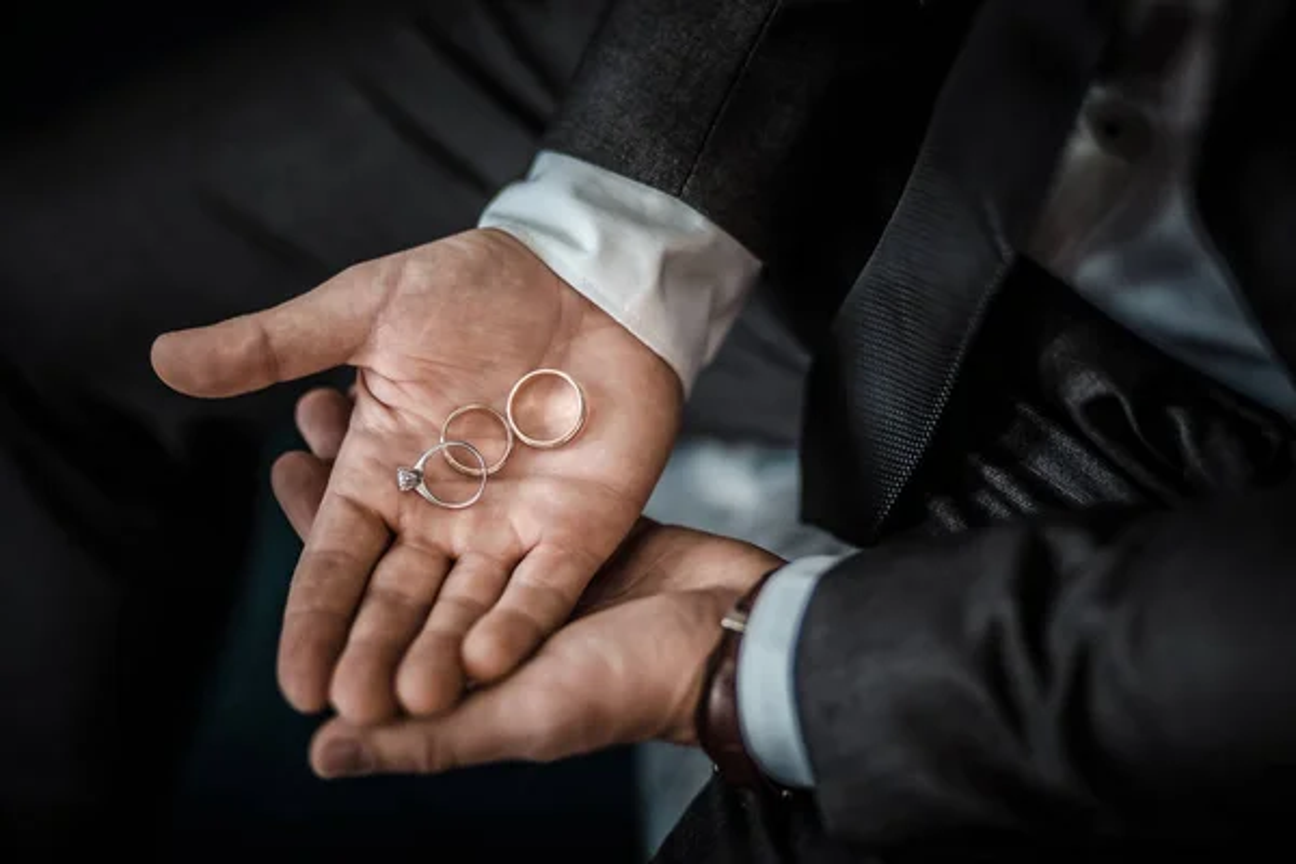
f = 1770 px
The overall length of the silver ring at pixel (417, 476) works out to 27mm.
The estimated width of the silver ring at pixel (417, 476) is 19mm.
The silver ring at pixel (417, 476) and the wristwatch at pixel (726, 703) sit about 119mm from each other.
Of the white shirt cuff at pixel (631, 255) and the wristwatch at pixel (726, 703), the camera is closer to the wristwatch.
